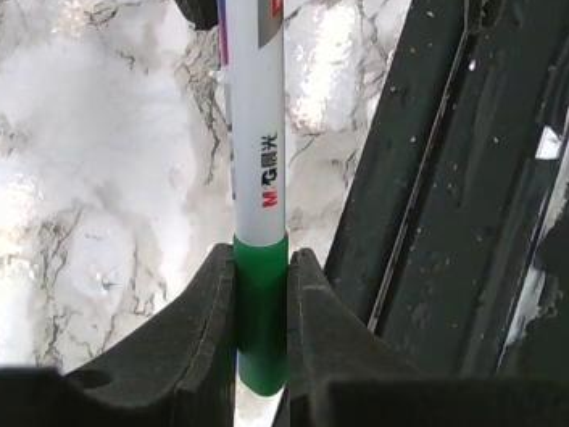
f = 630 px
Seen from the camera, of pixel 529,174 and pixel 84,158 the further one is pixel 529,174.
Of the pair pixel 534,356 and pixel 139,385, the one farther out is pixel 534,356.
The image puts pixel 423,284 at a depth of 29.3cm.
